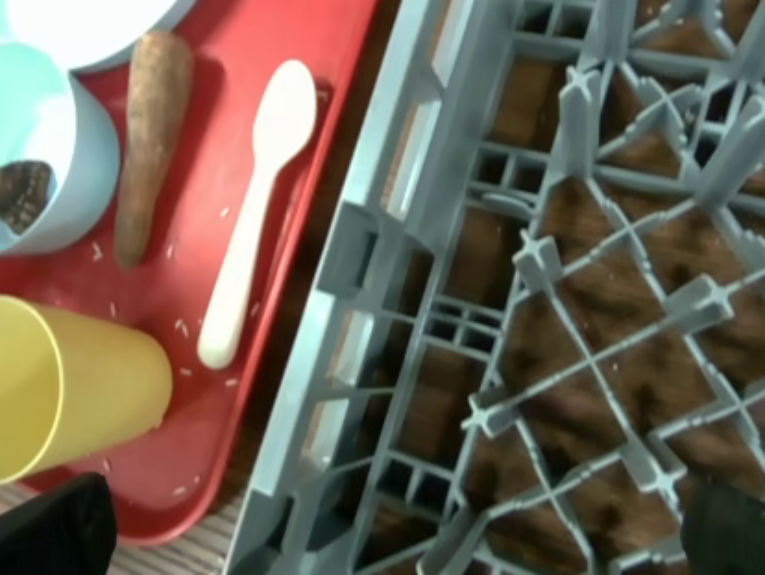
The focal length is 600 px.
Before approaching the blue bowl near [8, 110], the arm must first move 0.228 m left and 0.021 m up.
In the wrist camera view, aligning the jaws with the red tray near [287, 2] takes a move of 0.062 m left and 0.076 m up.
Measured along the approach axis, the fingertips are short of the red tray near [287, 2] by 0.284 m.
